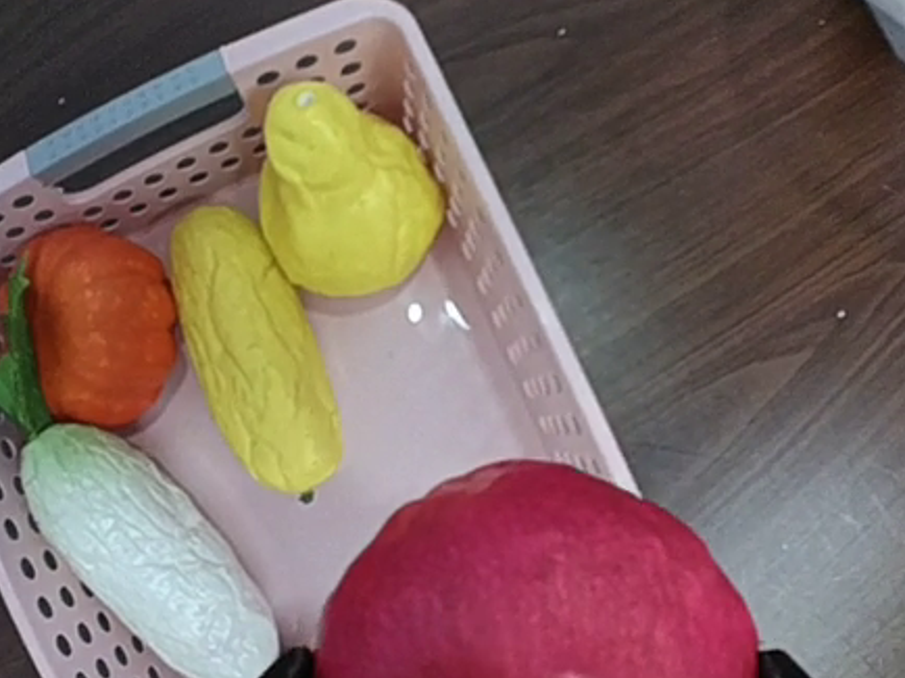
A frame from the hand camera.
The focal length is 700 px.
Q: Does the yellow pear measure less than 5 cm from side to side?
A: No.
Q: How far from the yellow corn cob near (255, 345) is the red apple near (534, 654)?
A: 18.8 cm.
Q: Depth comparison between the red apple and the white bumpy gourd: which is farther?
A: The white bumpy gourd.
